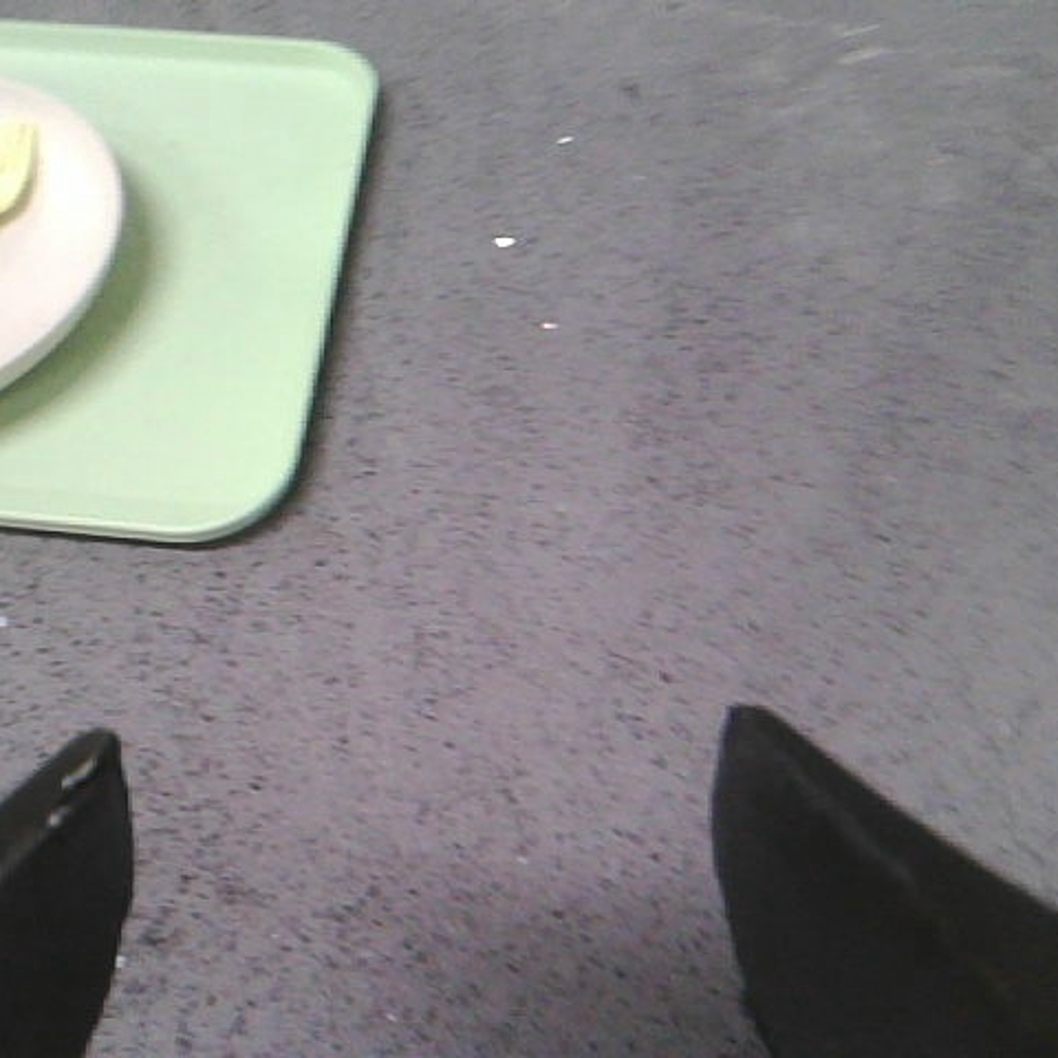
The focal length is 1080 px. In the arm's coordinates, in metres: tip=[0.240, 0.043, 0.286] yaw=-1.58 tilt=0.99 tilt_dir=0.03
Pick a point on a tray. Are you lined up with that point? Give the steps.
Tray: pixel (234, 331)
Where the gripper would land if lowered straight down: below the picture
Error right in the picture: about -0.080 m
Error up in the picture: about 0.243 m
Picture right, in the arm's axes = (cos(yaw), sin(yaw)) = (cos(-1.58), sin(-1.58)) = (-0.009, -1.000)
Picture up, in the arm's axes = (-sin(yaw), cos(yaw)) = (1.000, -0.009)
Move = error right * picture right + error up * picture up = -0.080 * (-0.009, -1.000) + 0.243 * (1.000, -0.009) = (0.244, 0.078) m
New position = tip + move = (0.240, 0.043) + (0.244, 0.078) = (0.484, 0.121) m
Length of the move = sqrt(0.244^2 + 0.078^2) = 0.256 m
Lined up (within 0.02 m)? 0.256 >= 0.02, so no
